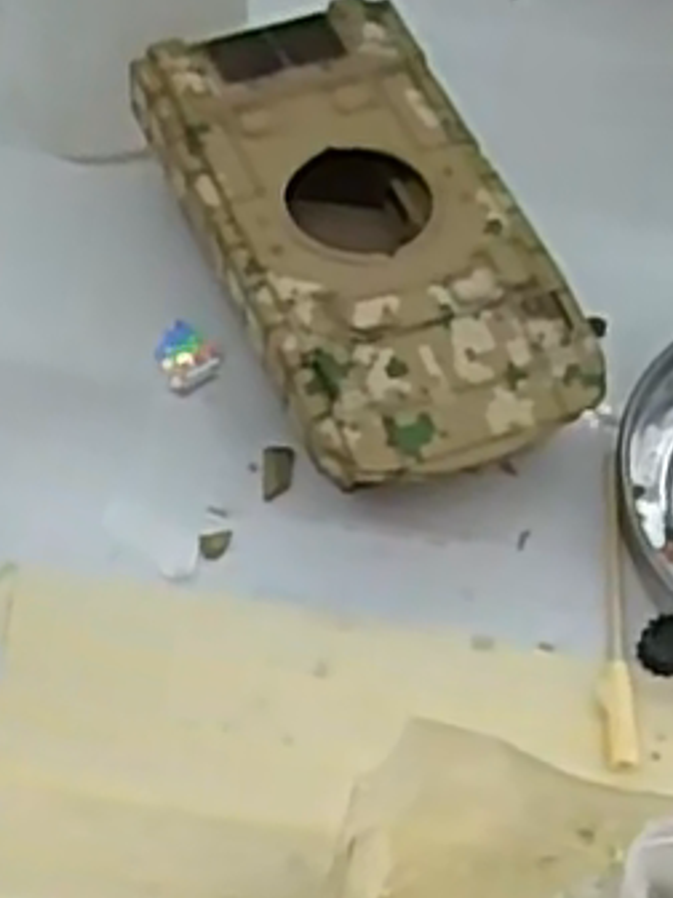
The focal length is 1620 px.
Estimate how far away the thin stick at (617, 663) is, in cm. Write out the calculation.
Opposite edges: (605, 454), (631, 769)
Actual span ≈ 5.0 cm
Span in pixels = √((631 - 605)² + (769 - 454)²) = 316 px
Distance from the camera = focal length · actual span / span in pixels = 1620 · 5.0 / 316 = 25.6 cm
